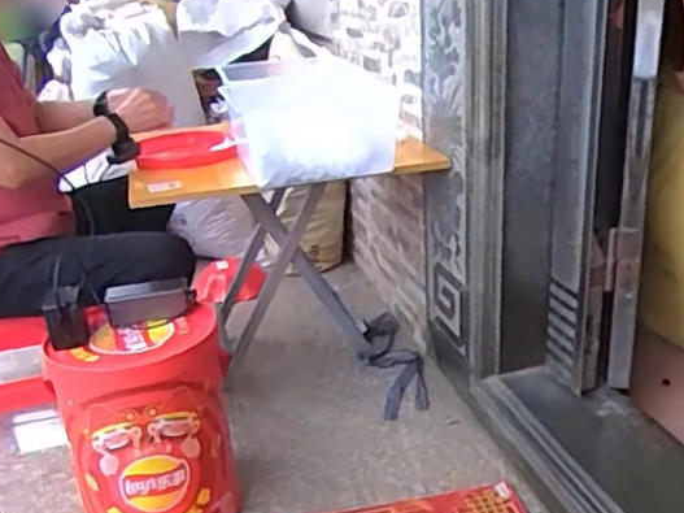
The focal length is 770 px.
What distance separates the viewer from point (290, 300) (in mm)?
2160

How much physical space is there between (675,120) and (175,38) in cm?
140.8

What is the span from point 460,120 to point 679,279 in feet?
1.896

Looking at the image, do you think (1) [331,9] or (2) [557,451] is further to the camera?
(1) [331,9]

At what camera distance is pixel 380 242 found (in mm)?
2062

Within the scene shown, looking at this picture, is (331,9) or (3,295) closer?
(3,295)

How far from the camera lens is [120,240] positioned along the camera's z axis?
1426 millimetres

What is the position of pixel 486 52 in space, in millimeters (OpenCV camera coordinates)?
(240, -338, 1294)

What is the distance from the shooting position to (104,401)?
110.1 centimetres

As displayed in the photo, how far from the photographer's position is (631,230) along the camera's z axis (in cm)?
129.9

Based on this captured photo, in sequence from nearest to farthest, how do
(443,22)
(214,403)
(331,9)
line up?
(214,403) → (443,22) → (331,9)

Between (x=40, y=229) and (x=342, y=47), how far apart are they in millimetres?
952

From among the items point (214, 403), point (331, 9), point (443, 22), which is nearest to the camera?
point (214, 403)

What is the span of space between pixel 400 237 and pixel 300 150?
19.13 inches

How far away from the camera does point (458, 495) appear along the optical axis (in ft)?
4.265

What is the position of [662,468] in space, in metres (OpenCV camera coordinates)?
(0.536, 0.354, 1.269)

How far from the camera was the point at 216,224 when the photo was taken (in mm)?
2300

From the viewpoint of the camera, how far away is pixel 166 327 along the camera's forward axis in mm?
1202

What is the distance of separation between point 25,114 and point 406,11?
2.518ft

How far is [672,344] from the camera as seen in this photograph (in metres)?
1.647

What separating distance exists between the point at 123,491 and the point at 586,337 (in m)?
0.832

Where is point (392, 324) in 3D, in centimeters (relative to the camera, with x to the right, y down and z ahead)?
(12.2, 16.3, 185.3)
